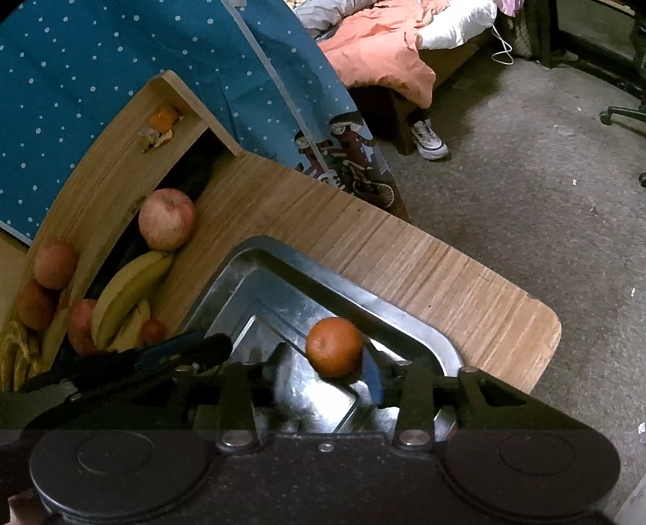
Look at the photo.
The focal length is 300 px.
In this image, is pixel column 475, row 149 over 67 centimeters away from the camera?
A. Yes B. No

A. Yes

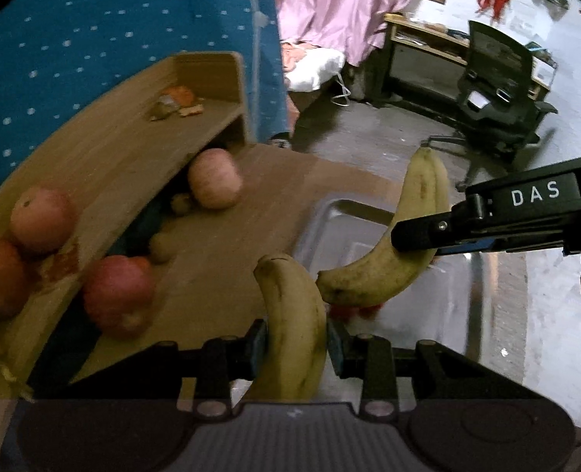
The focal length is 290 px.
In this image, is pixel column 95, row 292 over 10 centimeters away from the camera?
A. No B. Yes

B. Yes

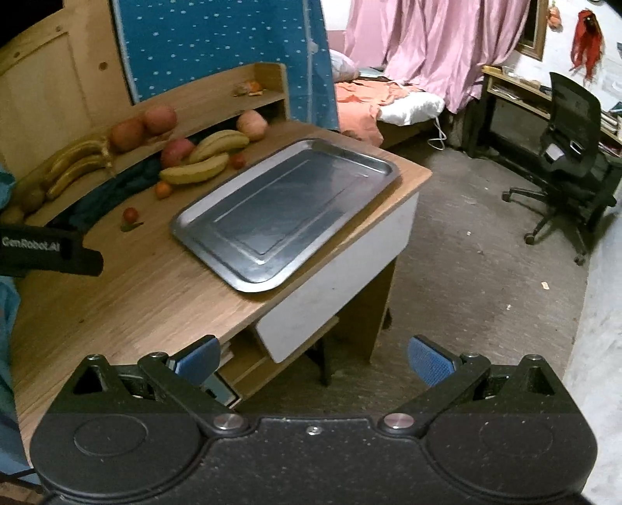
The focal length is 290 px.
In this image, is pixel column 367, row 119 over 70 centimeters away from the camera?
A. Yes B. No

A. Yes

